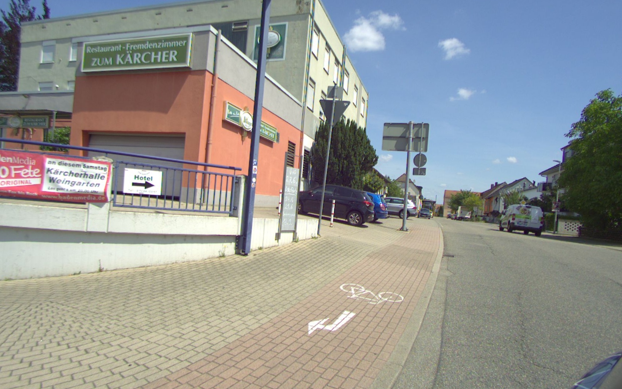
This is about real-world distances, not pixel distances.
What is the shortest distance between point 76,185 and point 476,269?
26.9ft

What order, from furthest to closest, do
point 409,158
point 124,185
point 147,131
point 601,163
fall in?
point 601,163 > point 409,158 > point 147,131 > point 124,185

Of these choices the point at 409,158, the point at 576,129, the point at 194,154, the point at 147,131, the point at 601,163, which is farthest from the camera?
the point at 576,129

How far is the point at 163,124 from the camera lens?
11.5 m

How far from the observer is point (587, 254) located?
12.8 metres

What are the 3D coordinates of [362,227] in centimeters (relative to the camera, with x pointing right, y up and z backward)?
(199, -123, -1462)

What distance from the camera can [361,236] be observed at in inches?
461

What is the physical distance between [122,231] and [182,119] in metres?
6.15

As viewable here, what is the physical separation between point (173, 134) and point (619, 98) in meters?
24.2

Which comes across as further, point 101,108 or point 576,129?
point 576,129

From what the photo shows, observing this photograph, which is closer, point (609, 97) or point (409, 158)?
point (409, 158)

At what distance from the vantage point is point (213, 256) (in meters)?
7.00

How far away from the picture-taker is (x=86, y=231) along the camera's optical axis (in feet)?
19.0

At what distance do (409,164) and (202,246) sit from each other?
39.7 ft

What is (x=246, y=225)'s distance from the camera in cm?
728

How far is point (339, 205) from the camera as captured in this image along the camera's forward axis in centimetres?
1510

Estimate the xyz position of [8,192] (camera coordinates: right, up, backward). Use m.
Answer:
(-4.68, 0.03, -5.44)

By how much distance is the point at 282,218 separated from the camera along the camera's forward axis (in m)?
8.29

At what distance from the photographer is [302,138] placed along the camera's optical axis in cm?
1953

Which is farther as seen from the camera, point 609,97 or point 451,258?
point 609,97

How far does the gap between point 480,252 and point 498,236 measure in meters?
6.72

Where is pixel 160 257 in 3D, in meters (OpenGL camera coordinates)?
(-2.66, -1.08, -6.37)

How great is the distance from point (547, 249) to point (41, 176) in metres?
15.0
